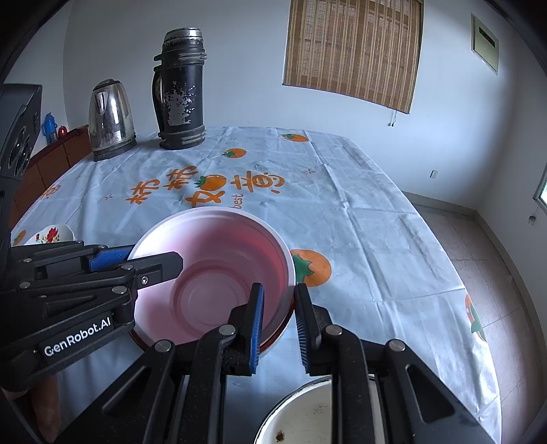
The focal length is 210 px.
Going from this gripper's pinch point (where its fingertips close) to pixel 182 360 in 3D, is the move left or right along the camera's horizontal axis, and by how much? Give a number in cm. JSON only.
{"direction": "left", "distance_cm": 3.6}

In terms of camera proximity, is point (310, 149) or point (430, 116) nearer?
point (310, 149)

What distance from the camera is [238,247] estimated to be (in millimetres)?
169

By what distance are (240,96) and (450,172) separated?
2368 millimetres

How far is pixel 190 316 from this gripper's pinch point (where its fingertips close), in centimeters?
8.0

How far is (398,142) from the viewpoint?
1616 mm

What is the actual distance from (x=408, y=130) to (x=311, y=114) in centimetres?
95.8

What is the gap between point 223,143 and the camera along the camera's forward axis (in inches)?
19.66

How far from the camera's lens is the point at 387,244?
26.7 centimetres

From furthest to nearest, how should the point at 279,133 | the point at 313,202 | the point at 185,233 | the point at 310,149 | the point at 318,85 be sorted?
1. the point at 318,85
2. the point at 279,133
3. the point at 310,149
4. the point at 313,202
5. the point at 185,233

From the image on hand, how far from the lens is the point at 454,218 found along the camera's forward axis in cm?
196.6

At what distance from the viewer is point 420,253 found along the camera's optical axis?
0.258 meters

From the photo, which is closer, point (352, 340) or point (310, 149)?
point (352, 340)

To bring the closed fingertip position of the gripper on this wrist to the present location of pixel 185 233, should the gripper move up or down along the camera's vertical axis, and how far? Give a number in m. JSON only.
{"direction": "up", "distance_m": 0.038}

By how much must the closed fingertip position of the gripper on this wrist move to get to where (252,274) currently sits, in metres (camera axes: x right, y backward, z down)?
(-0.020, -0.034, -0.006)

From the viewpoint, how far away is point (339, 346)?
0.066 meters

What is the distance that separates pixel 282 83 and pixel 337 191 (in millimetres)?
1515

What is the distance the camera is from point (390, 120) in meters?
1.485

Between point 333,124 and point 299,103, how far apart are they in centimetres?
33.8

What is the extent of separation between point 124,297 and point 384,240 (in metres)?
0.299

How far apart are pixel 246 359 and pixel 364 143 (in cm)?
200.2

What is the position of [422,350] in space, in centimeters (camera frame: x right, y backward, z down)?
(15.1, -15.2, 11.9)

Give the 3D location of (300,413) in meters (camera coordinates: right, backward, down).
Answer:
(0.019, -0.116, 0.135)

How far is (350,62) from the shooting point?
119.7 cm

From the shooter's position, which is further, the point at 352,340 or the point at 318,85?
the point at 318,85

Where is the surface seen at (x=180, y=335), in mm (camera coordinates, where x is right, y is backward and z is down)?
(-71, -134, 75)

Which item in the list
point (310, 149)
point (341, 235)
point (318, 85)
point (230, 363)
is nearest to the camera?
point (230, 363)
